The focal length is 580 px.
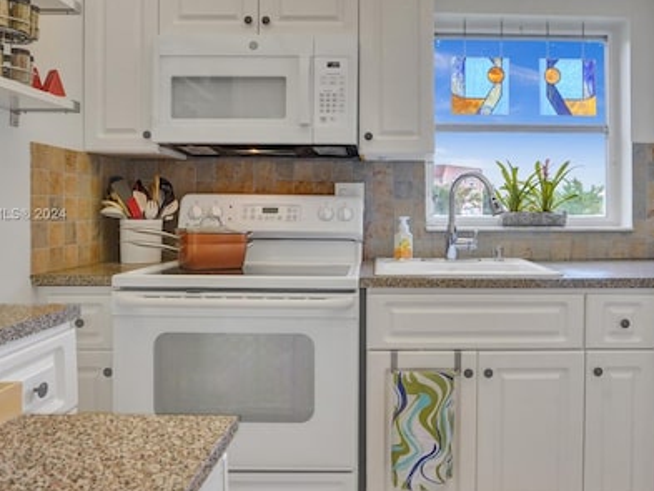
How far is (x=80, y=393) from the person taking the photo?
2016mm

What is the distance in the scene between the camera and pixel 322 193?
2442 mm

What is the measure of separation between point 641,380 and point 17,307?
179cm

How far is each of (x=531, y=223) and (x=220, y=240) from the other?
4.23ft

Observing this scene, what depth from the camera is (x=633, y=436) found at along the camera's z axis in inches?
72.1

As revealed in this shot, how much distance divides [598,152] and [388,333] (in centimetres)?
140

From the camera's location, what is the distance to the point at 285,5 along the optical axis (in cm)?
215

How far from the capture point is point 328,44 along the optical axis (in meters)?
2.08

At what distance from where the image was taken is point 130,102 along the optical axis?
2.24 metres

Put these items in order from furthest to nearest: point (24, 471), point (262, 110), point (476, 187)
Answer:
point (476, 187), point (262, 110), point (24, 471)

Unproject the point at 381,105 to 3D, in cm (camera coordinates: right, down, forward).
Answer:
(21, -52, 213)

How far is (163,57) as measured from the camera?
213 centimetres

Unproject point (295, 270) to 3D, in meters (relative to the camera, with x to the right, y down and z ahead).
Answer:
(-0.11, 0.09, 2.09)

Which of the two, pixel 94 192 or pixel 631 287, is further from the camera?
pixel 94 192

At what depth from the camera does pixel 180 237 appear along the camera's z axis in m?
2.02

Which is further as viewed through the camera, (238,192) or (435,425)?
(238,192)

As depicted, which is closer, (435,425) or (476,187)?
(435,425)

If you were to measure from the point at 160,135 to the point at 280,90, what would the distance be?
18.1 inches

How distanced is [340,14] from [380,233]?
89 cm

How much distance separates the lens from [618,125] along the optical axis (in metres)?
2.47

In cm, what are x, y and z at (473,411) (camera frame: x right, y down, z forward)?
(47, 53, 186)

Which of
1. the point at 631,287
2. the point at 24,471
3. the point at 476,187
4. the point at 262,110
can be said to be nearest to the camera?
the point at 24,471

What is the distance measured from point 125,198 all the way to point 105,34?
0.66 m
